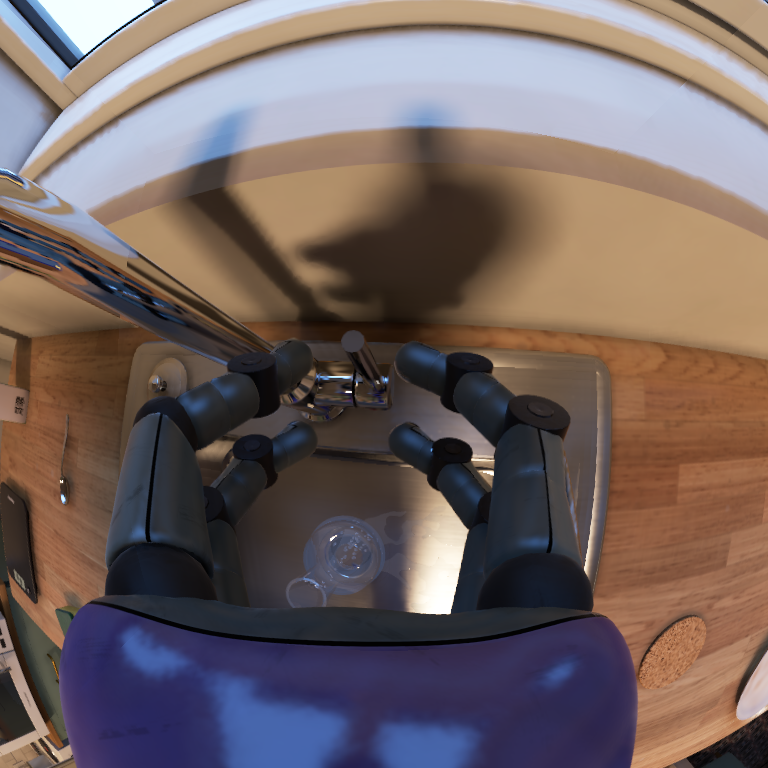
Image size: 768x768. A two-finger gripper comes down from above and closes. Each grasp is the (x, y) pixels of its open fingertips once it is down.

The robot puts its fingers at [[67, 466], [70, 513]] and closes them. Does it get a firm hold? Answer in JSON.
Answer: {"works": true}

